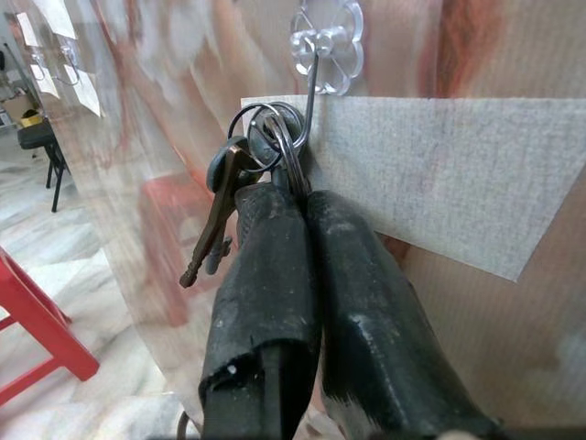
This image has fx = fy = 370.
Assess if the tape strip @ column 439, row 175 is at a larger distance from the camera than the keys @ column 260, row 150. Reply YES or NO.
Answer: NO
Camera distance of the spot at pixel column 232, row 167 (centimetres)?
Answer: Approximately 11.0 cm.
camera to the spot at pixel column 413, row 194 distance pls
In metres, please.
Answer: 0.082 m or so.
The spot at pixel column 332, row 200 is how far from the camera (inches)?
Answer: It's 3.7 in away.
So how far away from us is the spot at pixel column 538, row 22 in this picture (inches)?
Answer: Around 2.1 in.
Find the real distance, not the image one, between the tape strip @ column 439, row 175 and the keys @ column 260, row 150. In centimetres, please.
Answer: About 5.8 cm, straight-line.
